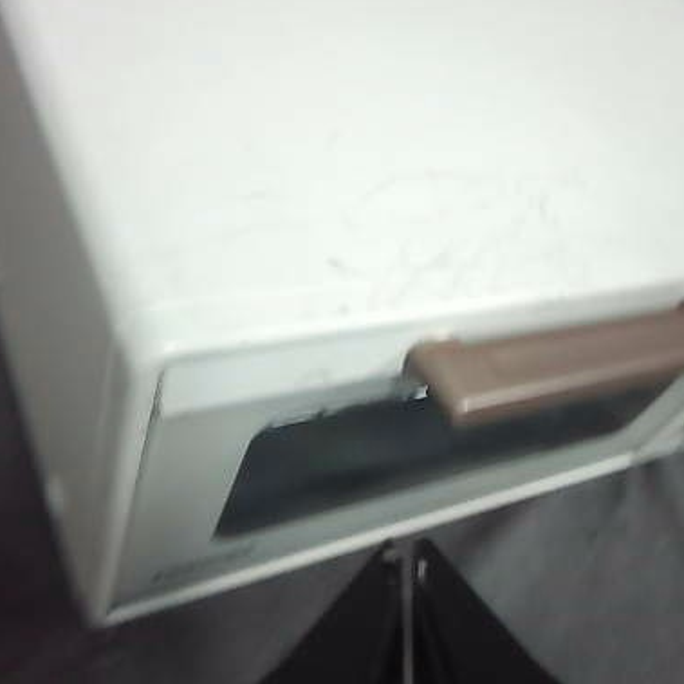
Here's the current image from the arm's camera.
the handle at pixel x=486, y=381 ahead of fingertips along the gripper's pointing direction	11.0 cm
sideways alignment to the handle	2.3 cm right
